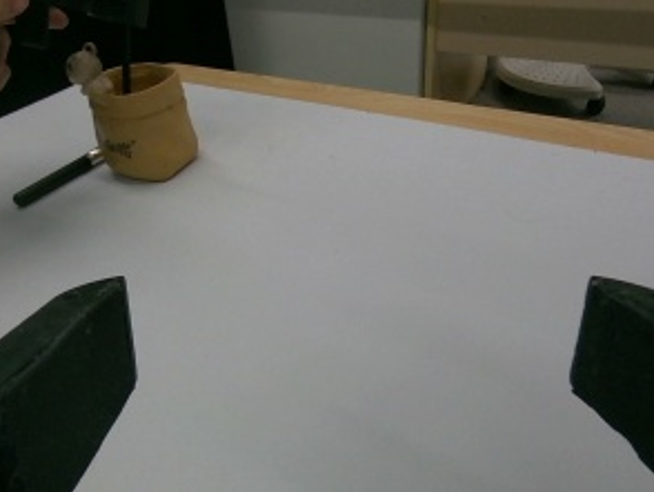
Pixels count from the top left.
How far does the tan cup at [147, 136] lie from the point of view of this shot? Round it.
38 cm
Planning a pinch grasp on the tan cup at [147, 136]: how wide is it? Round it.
8 cm
